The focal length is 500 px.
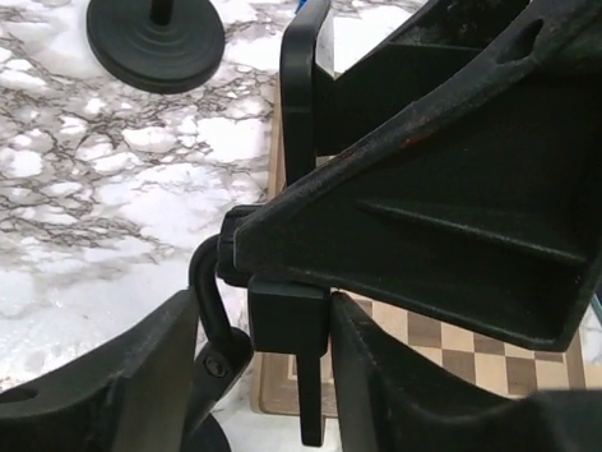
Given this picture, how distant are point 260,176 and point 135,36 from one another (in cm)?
14.8

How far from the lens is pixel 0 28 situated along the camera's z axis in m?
0.374

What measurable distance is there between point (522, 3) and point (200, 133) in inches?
11.32

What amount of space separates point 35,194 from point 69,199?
0.023 m

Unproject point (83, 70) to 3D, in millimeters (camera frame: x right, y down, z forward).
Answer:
(-171, -121, 387)

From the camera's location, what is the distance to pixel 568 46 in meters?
0.083

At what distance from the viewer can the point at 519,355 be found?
0.417 metres

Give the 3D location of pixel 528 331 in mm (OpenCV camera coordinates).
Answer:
(51, 23, 111)

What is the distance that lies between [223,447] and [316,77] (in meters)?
0.275

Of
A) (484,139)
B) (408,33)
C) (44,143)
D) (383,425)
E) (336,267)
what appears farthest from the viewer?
(44,143)

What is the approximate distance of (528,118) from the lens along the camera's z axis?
0.099 metres

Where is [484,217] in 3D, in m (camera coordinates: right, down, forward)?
(0.040, -0.002, 0.110)

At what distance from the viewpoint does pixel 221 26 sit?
0.432 m

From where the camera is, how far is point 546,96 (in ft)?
0.316

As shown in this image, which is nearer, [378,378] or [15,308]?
[378,378]

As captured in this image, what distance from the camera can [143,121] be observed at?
1.284ft

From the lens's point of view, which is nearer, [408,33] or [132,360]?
[132,360]

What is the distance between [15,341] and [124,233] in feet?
0.328

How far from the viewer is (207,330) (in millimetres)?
179

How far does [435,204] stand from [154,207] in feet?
0.966

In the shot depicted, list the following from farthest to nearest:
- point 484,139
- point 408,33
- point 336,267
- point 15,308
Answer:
point 15,308 > point 408,33 > point 336,267 > point 484,139

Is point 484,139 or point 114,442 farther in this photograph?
point 484,139

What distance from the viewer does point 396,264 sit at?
0.122 metres
